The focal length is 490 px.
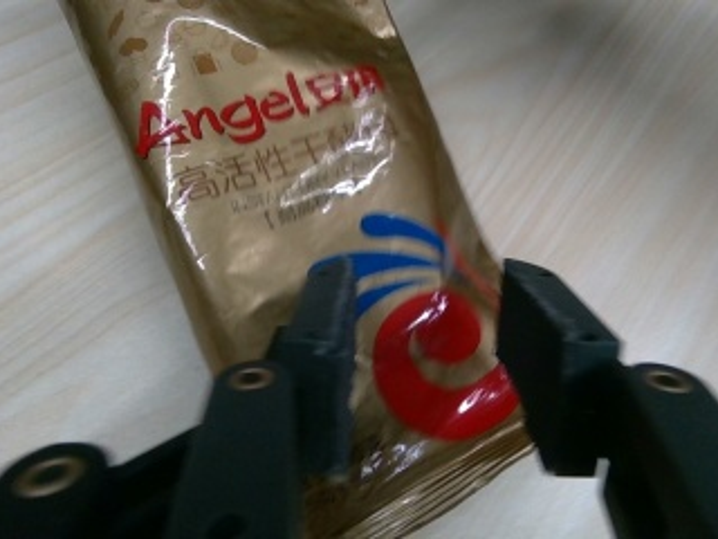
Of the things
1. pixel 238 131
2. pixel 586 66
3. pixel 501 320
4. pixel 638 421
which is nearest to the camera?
pixel 638 421

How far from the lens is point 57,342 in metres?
0.132

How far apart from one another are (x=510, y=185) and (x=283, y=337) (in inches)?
4.69

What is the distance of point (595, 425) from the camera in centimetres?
7.3

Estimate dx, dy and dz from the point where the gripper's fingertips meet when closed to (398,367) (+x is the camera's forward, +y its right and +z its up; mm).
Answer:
(2, -7, -15)

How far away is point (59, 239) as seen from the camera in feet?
0.468

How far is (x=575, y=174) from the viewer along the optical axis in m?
0.170

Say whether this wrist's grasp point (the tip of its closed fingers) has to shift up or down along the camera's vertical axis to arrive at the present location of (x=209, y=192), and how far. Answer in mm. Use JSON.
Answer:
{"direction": "up", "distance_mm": 26}

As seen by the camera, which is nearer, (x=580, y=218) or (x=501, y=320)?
(x=501, y=320)

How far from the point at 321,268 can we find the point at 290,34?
71 millimetres

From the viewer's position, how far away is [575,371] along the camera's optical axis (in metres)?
0.071

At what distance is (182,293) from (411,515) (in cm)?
7.5

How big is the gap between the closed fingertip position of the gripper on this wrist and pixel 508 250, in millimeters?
55

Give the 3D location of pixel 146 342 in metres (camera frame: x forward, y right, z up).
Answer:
(0.134, -0.057, -0.020)

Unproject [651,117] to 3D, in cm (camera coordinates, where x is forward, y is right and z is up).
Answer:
(18.5, 11.6, 6.0)

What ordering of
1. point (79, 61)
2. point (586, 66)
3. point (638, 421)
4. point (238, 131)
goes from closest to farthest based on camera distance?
point (638, 421) < point (238, 131) < point (79, 61) < point (586, 66)

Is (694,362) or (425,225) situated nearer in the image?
(425,225)

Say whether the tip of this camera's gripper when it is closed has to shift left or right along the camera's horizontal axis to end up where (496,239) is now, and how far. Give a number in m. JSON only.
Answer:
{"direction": "right", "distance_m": 0.029}

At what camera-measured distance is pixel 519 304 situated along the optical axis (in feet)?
0.292

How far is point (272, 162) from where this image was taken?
0.123 meters

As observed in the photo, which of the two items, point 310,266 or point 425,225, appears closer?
point 310,266

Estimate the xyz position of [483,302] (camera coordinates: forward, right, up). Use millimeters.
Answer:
(108, 28, -7)

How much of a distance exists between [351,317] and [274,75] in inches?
2.90

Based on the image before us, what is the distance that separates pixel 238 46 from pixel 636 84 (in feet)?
0.521

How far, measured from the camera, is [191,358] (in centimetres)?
13.3

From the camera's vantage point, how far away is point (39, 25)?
17.2 centimetres

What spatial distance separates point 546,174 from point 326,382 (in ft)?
0.431
